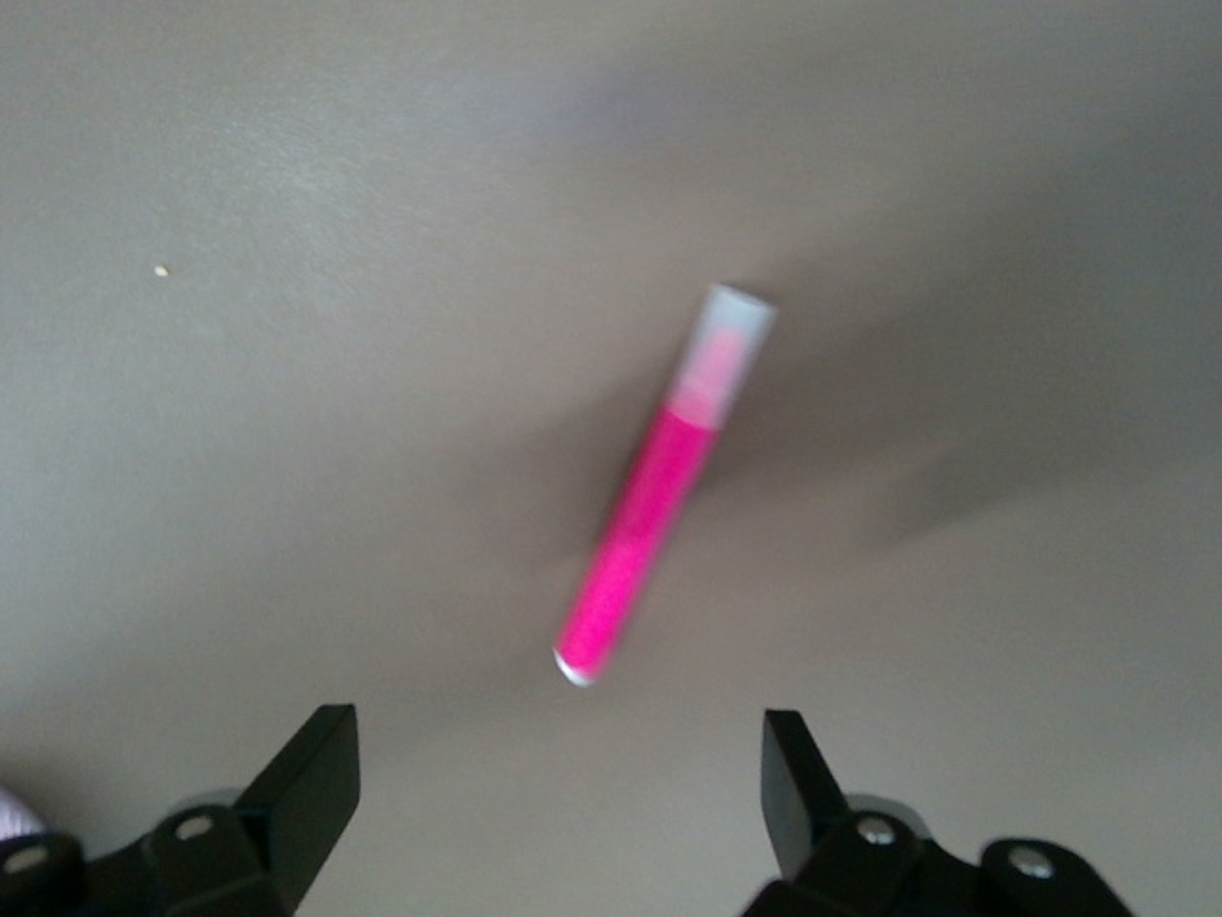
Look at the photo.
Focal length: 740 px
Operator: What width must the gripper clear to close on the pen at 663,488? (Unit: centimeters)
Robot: 1.7 centimeters, roughly.
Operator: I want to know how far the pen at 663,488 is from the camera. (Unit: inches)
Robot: 8.4 inches or so.
